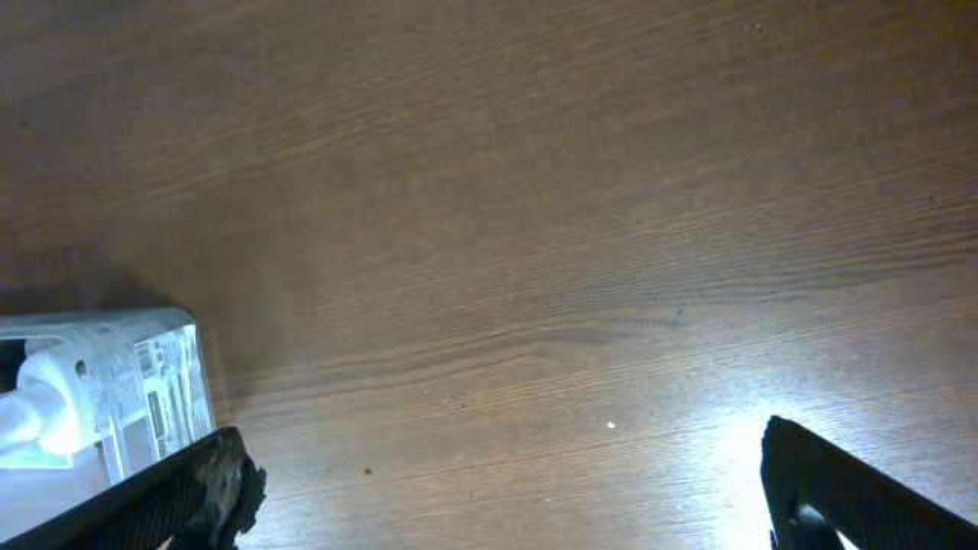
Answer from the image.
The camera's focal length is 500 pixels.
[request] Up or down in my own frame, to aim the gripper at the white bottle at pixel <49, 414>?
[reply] Shift down.
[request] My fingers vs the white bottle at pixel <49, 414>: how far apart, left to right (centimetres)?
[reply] 24.0 cm to the left or so.
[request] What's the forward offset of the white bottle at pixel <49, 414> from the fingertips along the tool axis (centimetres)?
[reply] Looks like 14.0 cm.
